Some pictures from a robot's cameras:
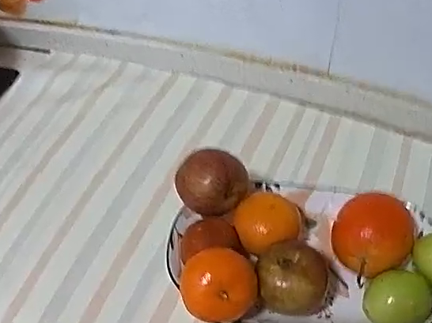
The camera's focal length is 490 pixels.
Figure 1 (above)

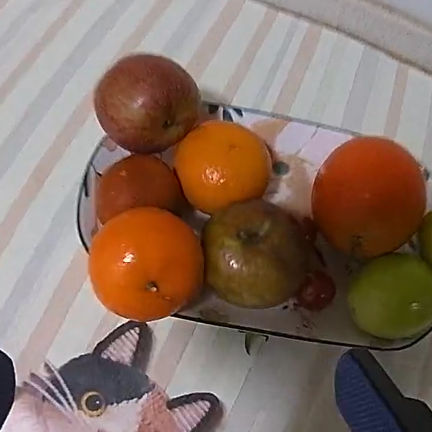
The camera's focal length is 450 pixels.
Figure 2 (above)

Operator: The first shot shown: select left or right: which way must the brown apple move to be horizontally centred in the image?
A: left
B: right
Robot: A
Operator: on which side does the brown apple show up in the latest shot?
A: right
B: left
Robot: B
